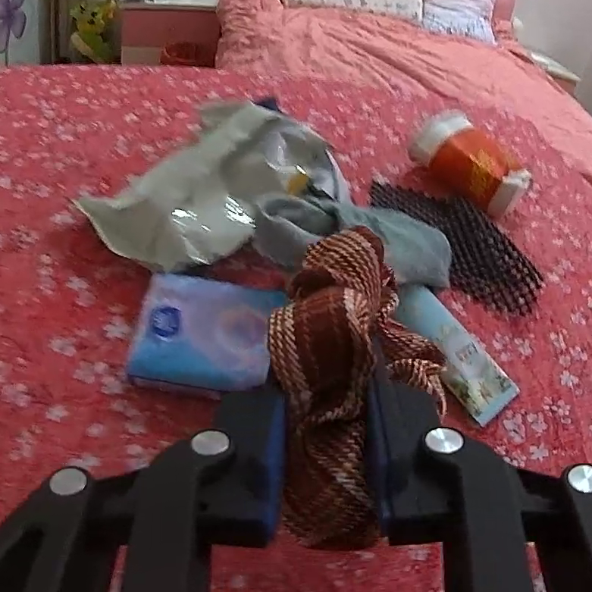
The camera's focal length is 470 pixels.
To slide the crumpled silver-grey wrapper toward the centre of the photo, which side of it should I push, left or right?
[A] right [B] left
B
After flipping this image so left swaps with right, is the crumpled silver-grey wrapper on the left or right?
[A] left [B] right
B
